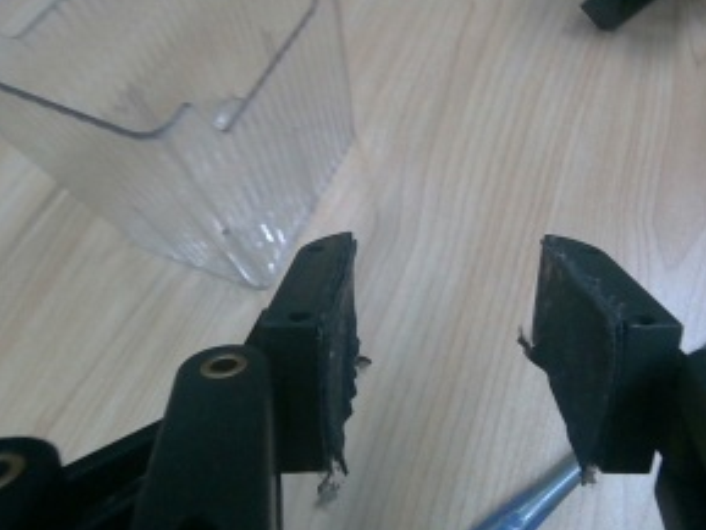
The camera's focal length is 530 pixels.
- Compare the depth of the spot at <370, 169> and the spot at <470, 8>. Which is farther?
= spot at <470, 8>
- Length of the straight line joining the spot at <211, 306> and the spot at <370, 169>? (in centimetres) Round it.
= 10
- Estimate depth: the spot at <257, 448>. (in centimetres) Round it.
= 6
